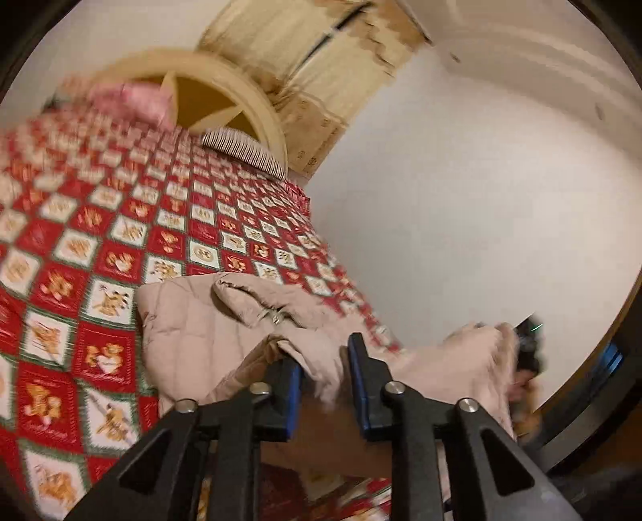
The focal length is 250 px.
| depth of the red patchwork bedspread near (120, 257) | 12.2 in |
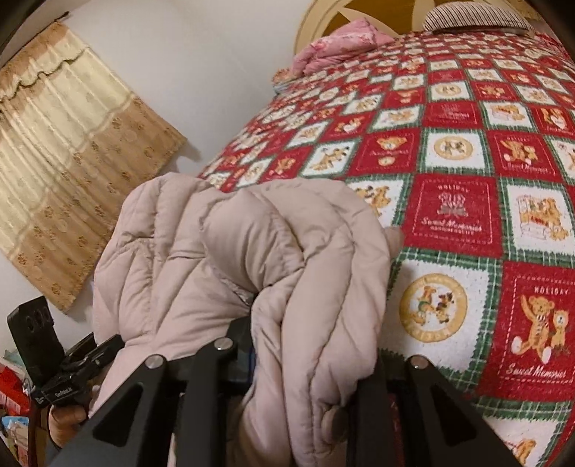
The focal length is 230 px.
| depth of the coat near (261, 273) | 3.6 in |
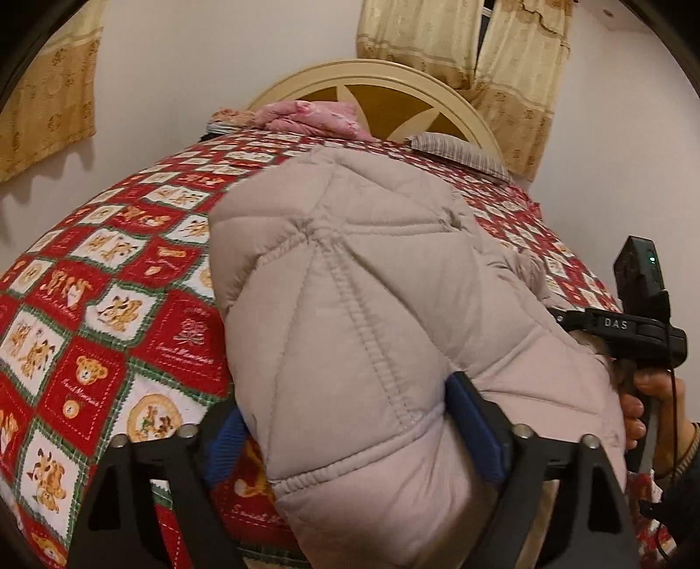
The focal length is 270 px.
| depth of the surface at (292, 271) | 3.9 in |
